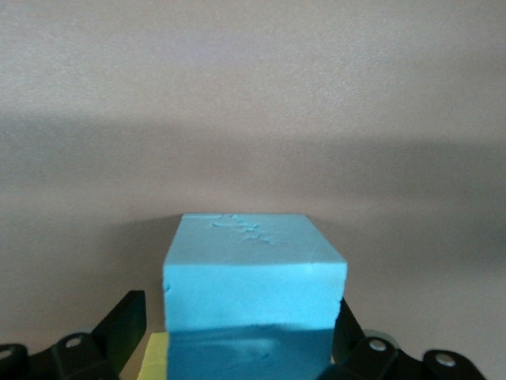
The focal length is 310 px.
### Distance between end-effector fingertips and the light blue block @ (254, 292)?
That's about 0.067 m.

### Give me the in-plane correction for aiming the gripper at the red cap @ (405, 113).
I can't find the red cap in this picture.

